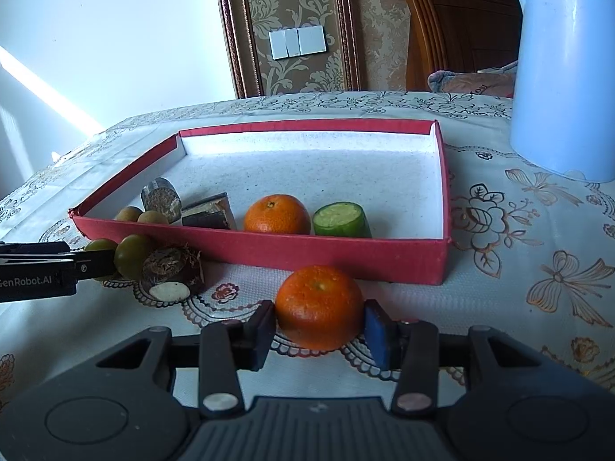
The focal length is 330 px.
Would the orange near x=318, y=301 lead if the orange near x=318, y=301 and the pale blue kettle got reeled in toward the camera together?
[A] yes
[B] no
[A]
If a depth cutoff kept only the closer of the orange near x=318, y=301 and the pale blue kettle, would the orange near x=318, y=301 be cut out?
[A] yes
[B] no
[B]
Sliding the orange near x=318, y=301 away from the pale blue kettle? Push it left or right, as the camera sees it?
[A] right
[B] left
[B]
If the arm adds an item to the left end of the row formed by the pale blue kettle and the orange near x=318, y=301, which one does it go next to, the pale blue kettle or the orange near x=318, y=301?
[A] the orange
[B] the pale blue kettle
[A]
